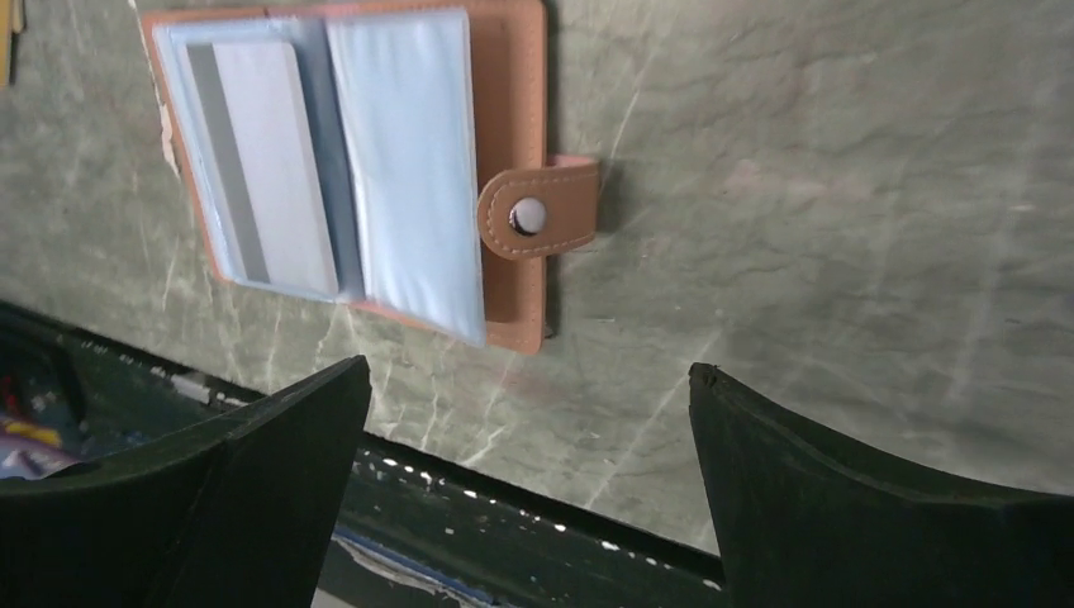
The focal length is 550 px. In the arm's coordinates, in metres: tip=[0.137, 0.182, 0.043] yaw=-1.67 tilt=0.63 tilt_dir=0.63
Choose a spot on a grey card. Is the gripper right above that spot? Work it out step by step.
Grey card: pixel (260, 164)
Where the gripper would land: (576, 320)
Offset right in the picture ~ -0.116 m
Offset up in the picture ~ 0.044 m
Picture right, in the arm's axes = (cos(yaw), sin(yaw)) = (cos(-1.67), sin(-1.67)) = (-0.099, -0.995)
Picture up, in the arm's axes = (-sin(yaw), cos(yaw)) = (0.995, -0.099)
Move = offset right * picture right + offset up * picture up = -0.116 * (-0.099, -0.995) + 0.044 * (0.995, -0.099) = (0.055, 0.111) m
Goal = tip + move = (0.137, 0.182) + (0.055, 0.111) = (0.192, 0.293) m
Distance to move = sqrt(0.055**2 + 0.111**2) = 0.124 m
Lined up (within 0.02 m)? 0.124 >= 0.02, so no
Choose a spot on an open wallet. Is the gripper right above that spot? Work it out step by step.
Open wallet: pixel (517, 76)
Where the gripper would land: (576, 320)
Offset right in the picture ~ -0.017 m
Offset up in the picture ~ 0.073 m
Picture right, in the arm's axes = (cos(yaw), sin(yaw)) = (cos(-1.67), sin(-1.67)) = (-0.099, -0.995)
Picture up, in the arm's axes = (-sin(yaw), cos(yaw)) = (0.995, -0.099)
Move = offset right * picture right + offset up * picture up = -0.017 * (-0.099, -0.995) + 0.073 * (0.995, -0.099) = (0.074, 0.010) m
Goal = tip + move = (0.137, 0.182) + (0.074, 0.010) = (0.211, 0.192) m
Distance to move = sqrt(0.074**2 + 0.010**2) = 0.075 m
Lined up (within 0.02 m)? 0.075 >= 0.02, so no
